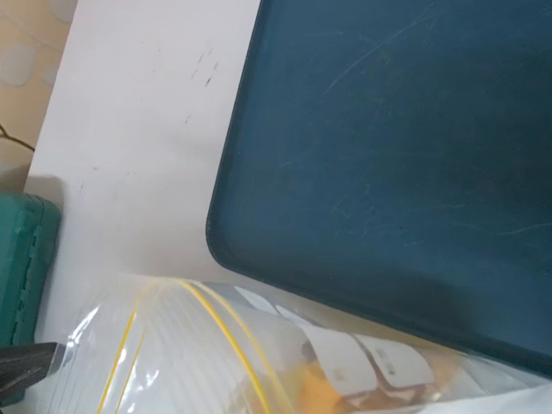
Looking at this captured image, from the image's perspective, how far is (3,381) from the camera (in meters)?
0.19

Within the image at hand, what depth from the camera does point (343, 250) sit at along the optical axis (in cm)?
29.3

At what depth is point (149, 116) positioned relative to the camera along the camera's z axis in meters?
0.44

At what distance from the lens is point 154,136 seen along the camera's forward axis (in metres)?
0.43

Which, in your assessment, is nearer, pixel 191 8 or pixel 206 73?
pixel 206 73

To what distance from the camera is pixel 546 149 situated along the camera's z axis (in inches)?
9.79

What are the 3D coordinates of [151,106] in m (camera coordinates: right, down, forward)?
(-0.135, -0.099, 0.442)

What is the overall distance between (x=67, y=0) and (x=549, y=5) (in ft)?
2.04

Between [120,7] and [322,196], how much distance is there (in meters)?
0.38

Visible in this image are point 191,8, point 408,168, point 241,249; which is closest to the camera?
point 408,168

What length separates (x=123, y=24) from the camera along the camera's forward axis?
1.660 ft

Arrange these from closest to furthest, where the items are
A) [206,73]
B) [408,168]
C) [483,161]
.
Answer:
[483,161]
[408,168]
[206,73]

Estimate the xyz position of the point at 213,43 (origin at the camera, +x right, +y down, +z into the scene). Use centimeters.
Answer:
(-6.3, -14.5, 41.0)

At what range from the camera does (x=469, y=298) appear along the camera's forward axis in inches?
9.85

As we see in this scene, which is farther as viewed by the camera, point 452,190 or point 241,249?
point 241,249

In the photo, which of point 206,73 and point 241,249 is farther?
point 206,73

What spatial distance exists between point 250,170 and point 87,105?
290mm

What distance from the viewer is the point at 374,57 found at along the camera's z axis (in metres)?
0.31

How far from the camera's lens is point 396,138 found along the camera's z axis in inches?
11.48

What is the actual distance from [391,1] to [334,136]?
0.09m

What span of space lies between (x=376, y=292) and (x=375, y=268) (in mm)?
14

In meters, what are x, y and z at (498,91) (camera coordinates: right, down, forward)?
(0.126, -0.061, 0.267)

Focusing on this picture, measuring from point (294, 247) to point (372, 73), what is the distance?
0.412ft
